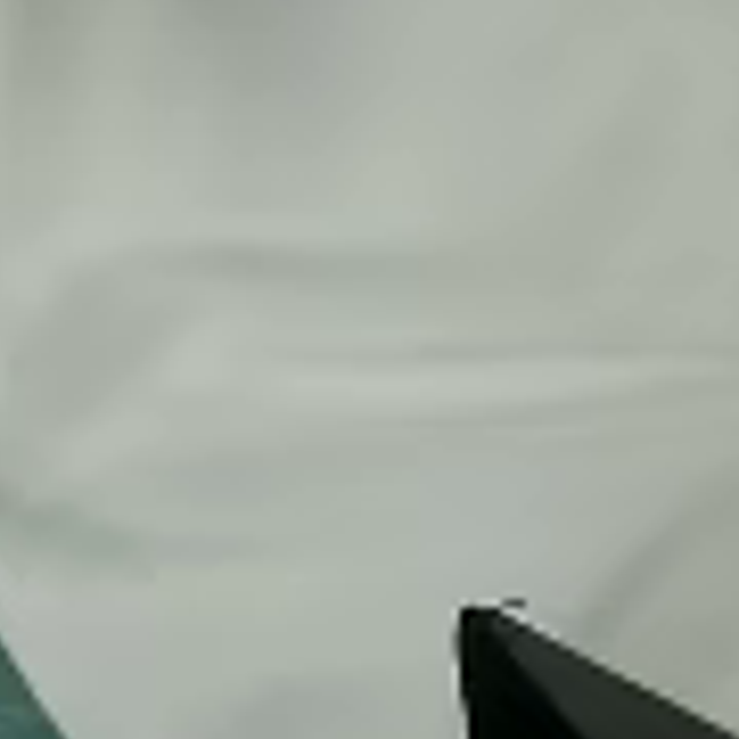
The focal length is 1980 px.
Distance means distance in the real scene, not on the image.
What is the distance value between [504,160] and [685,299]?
4.9 cm

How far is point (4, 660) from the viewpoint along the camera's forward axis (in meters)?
0.268

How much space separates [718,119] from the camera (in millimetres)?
273

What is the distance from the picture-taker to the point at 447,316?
0.269 meters

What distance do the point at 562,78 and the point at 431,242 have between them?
26mm

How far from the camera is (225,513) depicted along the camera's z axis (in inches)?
10.70

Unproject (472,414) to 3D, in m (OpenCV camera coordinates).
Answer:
(0.014, 0.006, 0.286)

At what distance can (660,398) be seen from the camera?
30.5 cm

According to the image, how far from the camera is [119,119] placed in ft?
0.723

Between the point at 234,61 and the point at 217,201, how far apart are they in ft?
0.063

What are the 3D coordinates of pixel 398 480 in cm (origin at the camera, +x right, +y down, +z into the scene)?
(0.4, 1.6, 28.6)

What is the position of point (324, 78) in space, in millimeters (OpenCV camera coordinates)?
(-5, -34, 232)

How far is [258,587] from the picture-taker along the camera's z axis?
285 mm

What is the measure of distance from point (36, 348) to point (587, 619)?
0.126m

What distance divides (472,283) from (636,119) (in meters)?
0.030

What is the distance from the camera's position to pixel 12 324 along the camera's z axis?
231 mm

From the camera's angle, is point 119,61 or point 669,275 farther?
point 669,275

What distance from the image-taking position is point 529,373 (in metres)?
0.286
